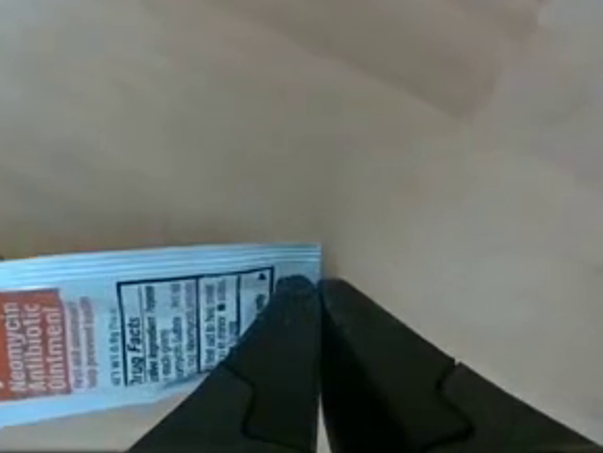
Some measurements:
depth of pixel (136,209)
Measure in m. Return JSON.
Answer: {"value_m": 0.103}
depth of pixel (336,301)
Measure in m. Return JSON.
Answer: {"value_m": 0.097}
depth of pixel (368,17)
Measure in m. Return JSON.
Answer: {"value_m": 0.091}
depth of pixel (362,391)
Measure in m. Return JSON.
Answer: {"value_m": 0.080}
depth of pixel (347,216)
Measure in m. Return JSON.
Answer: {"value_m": 0.106}
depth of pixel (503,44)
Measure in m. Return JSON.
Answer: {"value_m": 0.094}
